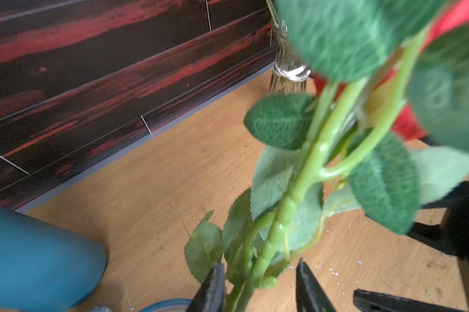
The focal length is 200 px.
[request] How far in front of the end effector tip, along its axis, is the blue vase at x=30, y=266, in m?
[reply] Approx. 0.091 meters.
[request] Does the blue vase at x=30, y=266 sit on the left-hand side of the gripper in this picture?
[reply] Yes.
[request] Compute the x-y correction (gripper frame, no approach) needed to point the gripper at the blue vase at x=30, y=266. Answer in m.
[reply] Left by 0.257 meters and down by 0.121 meters.
